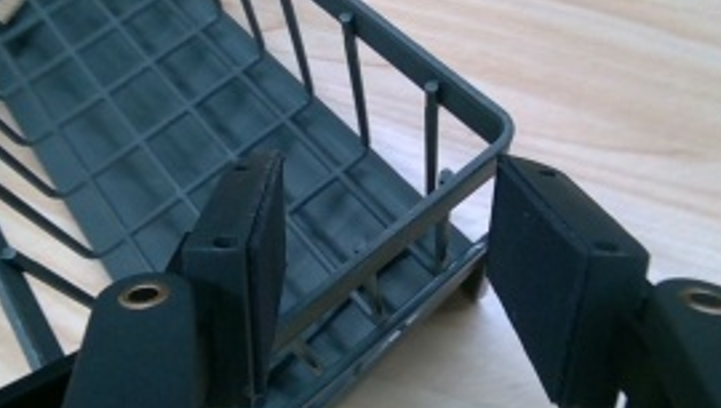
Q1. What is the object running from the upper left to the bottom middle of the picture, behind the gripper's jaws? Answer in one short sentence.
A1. It is a dark wire basket.

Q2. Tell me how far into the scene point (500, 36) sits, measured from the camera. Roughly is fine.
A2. 243 millimeters.

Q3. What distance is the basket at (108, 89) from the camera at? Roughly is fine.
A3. 236 millimeters.

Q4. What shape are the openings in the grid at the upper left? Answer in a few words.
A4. Roughly square

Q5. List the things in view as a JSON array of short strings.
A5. ["dark wire basket", "gripper jaws", "light wood-grain surface"]

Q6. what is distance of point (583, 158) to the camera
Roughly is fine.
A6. 213 millimeters.

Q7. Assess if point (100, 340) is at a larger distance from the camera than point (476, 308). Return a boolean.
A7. False

